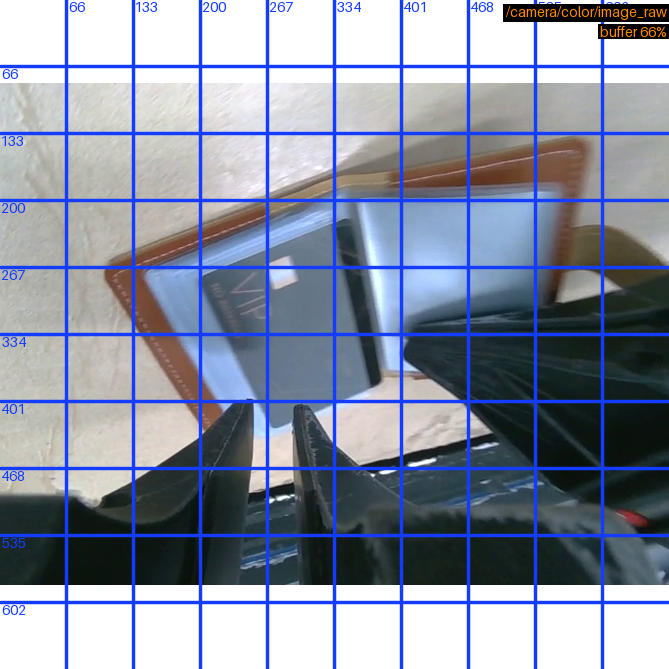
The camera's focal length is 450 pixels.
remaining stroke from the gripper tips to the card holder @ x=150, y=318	30 mm
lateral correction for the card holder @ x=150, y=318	left
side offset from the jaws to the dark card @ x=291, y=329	6 mm to the right
